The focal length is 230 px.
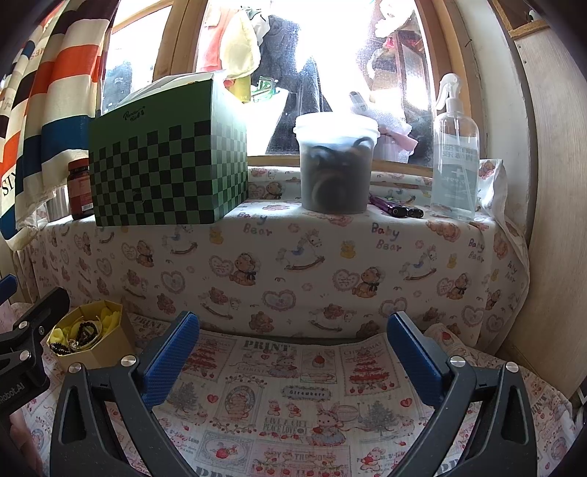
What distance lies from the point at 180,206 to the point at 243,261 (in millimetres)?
85

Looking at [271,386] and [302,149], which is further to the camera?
[302,149]

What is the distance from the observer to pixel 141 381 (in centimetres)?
5.4

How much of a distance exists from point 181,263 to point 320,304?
0.543 feet

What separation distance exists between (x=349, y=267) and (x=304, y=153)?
132 mm

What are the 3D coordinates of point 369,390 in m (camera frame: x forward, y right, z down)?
(0.175, 0.073, 0.136)

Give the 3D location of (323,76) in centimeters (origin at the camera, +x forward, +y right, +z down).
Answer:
(57.5, 10.0, -56.2)

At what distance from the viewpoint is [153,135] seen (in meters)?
0.162

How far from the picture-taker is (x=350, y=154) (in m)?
0.207

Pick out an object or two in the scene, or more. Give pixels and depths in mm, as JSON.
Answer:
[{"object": "printed cloth", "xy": [293, 403], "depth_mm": 166}]

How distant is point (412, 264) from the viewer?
0.222 meters

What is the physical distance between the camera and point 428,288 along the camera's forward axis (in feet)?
0.759

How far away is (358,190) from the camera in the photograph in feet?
0.744

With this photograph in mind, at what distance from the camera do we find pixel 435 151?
0.807ft

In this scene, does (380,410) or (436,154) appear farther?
(436,154)

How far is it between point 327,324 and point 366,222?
4.98 inches

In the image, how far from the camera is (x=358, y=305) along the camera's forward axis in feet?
0.796

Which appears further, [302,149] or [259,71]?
[259,71]
